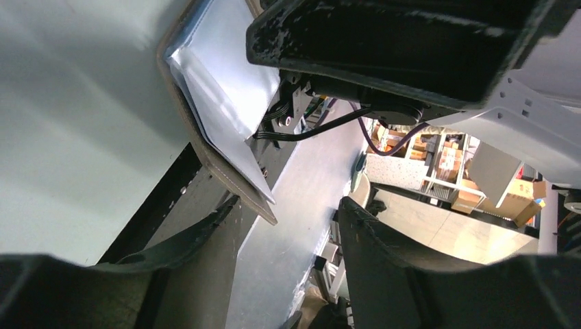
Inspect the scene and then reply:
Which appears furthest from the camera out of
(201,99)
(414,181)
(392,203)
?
(392,203)

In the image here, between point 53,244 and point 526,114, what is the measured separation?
358mm

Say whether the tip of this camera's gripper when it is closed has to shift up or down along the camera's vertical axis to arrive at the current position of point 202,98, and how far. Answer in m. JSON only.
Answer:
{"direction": "up", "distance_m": 0.058}

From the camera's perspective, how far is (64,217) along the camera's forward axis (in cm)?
13.4

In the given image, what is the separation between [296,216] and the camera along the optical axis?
1.469 feet

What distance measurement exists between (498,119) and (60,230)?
32.7cm

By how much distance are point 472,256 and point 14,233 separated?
4648mm

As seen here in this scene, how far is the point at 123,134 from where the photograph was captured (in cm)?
15.0

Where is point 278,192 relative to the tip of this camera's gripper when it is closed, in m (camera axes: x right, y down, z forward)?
(-0.016, 0.014, 0.205)

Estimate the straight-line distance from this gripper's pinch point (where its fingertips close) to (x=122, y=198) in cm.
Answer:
9.2

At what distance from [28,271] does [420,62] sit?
0.347ft

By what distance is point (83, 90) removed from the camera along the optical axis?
12.6 centimetres

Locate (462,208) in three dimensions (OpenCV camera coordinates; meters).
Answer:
(2.319, 0.587, 3.995)

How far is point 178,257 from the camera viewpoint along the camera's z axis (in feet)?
0.240

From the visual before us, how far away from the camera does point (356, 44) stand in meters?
0.095

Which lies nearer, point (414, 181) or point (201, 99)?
point (201, 99)

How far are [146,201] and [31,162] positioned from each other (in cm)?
6.7

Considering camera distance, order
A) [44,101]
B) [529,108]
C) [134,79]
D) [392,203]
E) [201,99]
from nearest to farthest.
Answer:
[44,101] < [134,79] < [201,99] < [529,108] < [392,203]

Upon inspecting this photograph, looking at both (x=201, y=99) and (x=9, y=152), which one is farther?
(x=201, y=99)

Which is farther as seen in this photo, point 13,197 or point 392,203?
point 392,203

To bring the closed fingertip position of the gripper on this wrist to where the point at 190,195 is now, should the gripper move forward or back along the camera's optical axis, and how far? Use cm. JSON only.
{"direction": "forward", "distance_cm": 6.0}

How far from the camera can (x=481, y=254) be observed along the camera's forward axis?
3833mm

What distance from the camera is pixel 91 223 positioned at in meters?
0.147

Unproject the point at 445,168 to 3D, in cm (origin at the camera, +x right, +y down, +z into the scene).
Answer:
(207.5, 5.4, 398.3)

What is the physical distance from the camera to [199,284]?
3.16 inches

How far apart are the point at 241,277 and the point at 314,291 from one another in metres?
0.591

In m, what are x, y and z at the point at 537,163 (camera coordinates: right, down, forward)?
(0.245, -0.001, 0.292)
